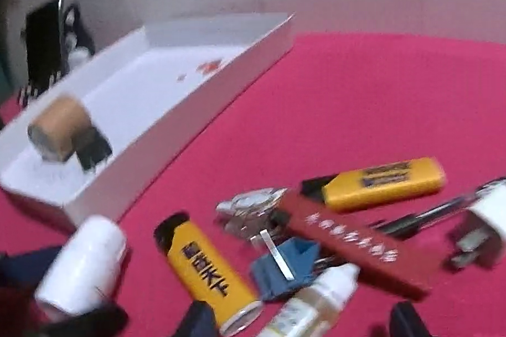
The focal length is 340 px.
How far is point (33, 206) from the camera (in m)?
0.20
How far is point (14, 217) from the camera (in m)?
0.23
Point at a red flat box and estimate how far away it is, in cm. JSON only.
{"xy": [350, 246], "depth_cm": 14.4}
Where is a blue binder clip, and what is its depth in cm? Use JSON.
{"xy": [285, 266], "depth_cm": 14.6}
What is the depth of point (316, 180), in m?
0.18
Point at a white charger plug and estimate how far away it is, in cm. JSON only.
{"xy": [498, 224], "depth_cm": 13.1}
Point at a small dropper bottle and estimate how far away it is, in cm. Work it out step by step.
Location: (299, 324)
Edges: (285, 303), (323, 336)
Span in pixels = sqrt((323 - 285)^2 + (336 - 303)^2) = 50 px
True span: about 2.0 cm
Depth = focal length * true span / span in pixels = 340 * 2.0 / 50 = 13.6 cm
